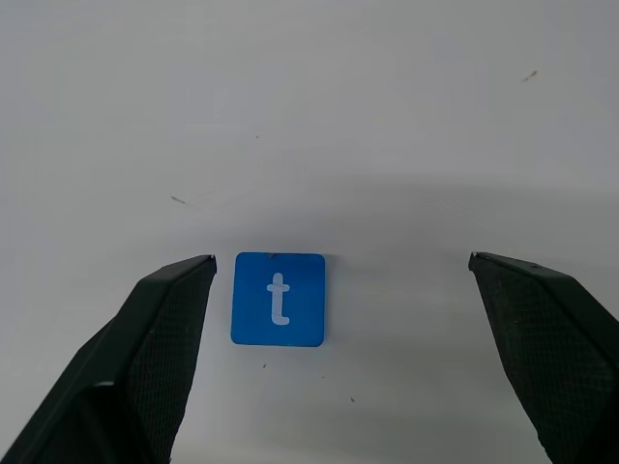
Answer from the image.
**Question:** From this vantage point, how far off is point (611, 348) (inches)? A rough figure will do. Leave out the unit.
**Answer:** 2

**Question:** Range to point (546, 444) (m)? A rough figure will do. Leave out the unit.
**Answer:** 0.07

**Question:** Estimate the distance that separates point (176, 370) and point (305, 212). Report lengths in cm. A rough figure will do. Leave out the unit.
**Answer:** 8

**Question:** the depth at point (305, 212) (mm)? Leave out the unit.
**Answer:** 144

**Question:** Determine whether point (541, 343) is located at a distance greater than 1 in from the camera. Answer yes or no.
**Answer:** yes

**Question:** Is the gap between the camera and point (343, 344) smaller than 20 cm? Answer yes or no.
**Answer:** yes

